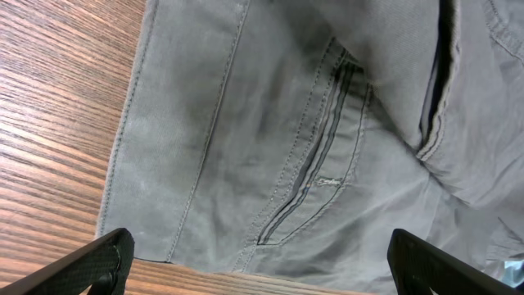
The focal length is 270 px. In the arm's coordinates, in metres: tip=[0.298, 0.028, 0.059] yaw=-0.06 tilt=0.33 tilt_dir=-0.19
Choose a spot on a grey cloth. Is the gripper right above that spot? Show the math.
Grey cloth: pixel (321, 131)
Going straight down, the gripper lands at: (221, 148)
Gap right in the image ≈ 0.064 m
Gap up in the image ≈ 0.003 m
Image right, in the arm's axes = (cos(yaw), sin(yaw)) = (cos(-0.06), sin(-0.06)) = (0.998, -0.060)
Image up, in the arm's axes = (-sin(yaw), cos(yaw)) = (0.060, 0.998)
Move = gap right * image right + gap up * image up = 0.064 * (0.998, -0.060) + 0.003 * (0.060, 0.998) = (0.064, -0.001) m
Target = tip + move = (0.298, 0.028) + (0.064, -0.001) = (0.362, 0.027) m
Distance to move = sqrt(0.064^2 + (-0.001)^2) = 0.064 m
Lined up (within 0.02 m)? 0.064 >= 0.02, so no
